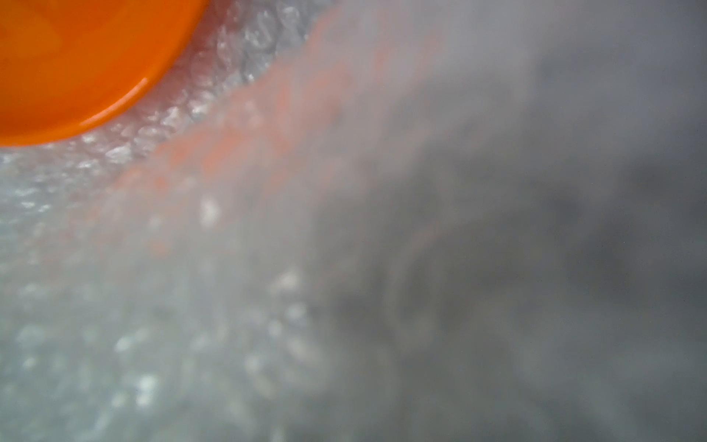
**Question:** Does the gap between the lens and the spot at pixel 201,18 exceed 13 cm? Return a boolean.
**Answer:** false

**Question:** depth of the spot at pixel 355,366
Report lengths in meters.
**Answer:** around 0.129 m

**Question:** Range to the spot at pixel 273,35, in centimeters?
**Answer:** around 8.7 cm

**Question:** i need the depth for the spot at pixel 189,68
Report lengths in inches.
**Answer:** around 3.5 in

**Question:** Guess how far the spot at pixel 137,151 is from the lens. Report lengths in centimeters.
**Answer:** around 9.7 cm

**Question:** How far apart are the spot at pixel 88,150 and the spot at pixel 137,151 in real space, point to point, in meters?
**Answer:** around 0.015 m

